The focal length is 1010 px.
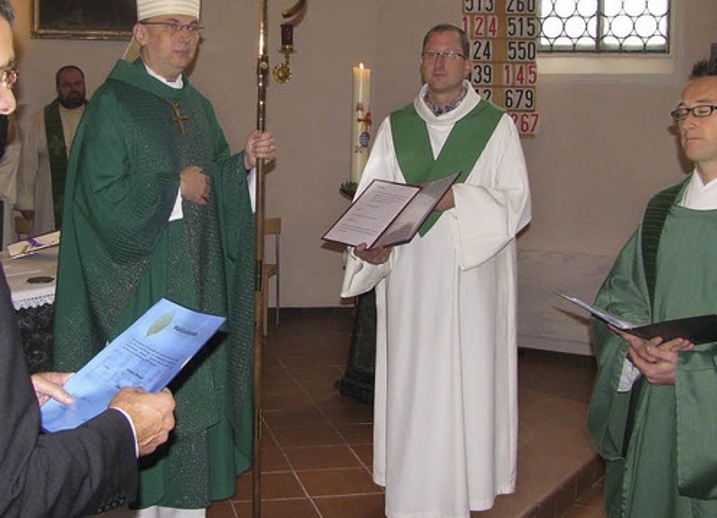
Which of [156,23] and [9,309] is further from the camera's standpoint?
[156,23]

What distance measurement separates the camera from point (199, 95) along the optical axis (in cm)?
360

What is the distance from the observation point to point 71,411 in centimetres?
168

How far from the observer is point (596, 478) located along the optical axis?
4.81 meters

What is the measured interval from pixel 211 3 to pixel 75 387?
6.55 m

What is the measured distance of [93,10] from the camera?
770 centimetres

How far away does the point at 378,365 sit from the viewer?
13.0 feet

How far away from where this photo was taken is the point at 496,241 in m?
3.70

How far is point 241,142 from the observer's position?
787 cm

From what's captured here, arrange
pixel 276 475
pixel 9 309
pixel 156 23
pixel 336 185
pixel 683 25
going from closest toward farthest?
1. pixel 9 309
2. pixel 156 23
3. pixel 276 475
4. pixel 683 25
5. pixel 336 185

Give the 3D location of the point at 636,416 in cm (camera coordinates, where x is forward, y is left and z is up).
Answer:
(291, -80, -45)

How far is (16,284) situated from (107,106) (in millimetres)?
757

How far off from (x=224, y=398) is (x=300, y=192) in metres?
4.64

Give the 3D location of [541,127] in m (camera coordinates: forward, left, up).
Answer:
(7.22, -1.31, 0.94)

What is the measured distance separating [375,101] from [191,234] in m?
4.73

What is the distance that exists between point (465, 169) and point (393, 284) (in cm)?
52

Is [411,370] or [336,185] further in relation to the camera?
[336,185]

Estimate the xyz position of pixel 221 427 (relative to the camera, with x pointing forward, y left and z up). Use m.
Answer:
(3.49, 0.47, -0.58)

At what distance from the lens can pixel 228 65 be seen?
309 inches

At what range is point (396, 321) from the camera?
3.82 meters

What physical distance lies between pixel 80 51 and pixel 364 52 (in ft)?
7.13

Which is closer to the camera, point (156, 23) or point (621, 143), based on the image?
point (156, 23)

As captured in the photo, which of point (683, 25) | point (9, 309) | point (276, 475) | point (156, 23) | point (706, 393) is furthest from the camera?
point (683, 25)
